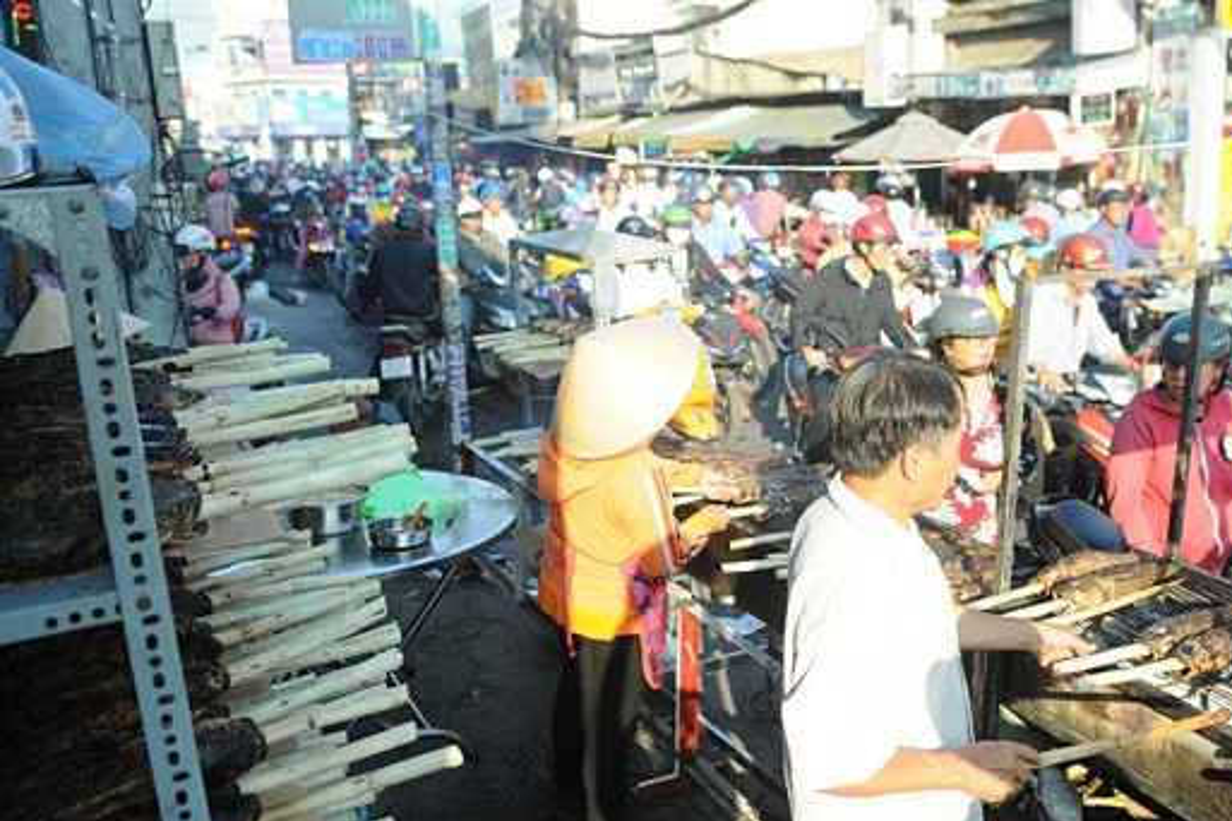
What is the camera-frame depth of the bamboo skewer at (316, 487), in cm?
216.8
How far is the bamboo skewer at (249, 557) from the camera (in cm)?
272.3
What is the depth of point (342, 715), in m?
2.210
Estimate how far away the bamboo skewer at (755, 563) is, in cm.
373.4
